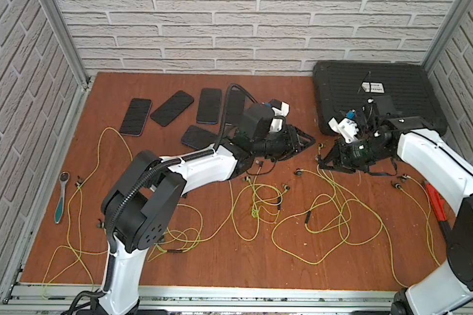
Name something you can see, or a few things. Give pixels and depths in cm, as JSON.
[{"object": "green earphone cable", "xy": [257, 201], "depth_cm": 93.0}, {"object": "dark phone near case", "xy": [235, 100], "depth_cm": 118.6}]
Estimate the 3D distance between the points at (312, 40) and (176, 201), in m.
0.81
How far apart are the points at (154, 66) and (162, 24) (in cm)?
17.4
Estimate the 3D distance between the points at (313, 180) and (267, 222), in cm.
18.8
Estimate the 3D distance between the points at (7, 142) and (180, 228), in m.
0.47
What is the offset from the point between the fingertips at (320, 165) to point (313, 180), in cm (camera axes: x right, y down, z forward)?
0.9, 5.7, 11.3
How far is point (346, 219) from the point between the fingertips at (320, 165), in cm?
16.9
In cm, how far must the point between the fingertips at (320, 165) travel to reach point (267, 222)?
20.1
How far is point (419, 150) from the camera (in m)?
0.59
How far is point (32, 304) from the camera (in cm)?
81.6
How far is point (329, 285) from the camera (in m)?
0.82
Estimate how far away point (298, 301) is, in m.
0.82
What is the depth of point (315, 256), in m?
0.86
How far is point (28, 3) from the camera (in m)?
0.94
